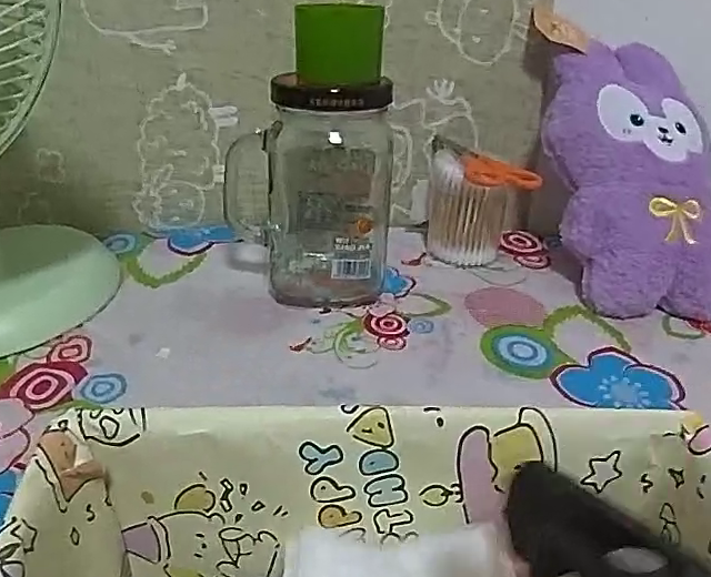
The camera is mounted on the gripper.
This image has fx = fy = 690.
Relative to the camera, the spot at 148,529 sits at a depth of 19 cm.
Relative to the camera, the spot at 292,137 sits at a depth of 39 cm.
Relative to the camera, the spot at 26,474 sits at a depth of 15 cm.
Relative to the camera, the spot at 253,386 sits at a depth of 36 cm.
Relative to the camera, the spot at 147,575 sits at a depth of 19 cm.
